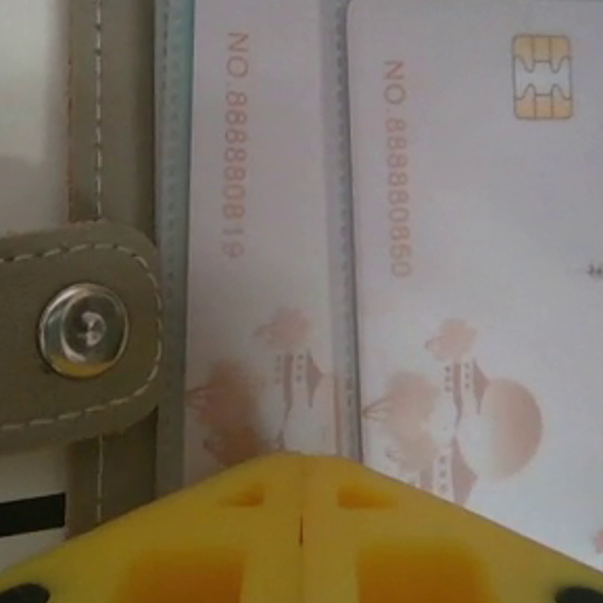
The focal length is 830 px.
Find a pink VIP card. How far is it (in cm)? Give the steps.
Position in the image: (259, 378)
Opposite edges: (190, 218), (327, 221)
Size in the image = sqrt((327 - 190)**2 + (221 - 218)**2) = 137 px
True size ~ 1.7 cm
Depth = focal length * true size / size in the image = 830 * 1.7 / 137 = 10.3 cm
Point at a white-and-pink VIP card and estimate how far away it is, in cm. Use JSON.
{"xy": [533, 132], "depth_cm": 10.9}
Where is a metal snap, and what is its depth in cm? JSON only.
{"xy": [82, 324], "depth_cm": 8.5}
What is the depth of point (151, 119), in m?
0.104
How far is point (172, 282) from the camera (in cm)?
9.8
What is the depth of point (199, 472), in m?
0.095
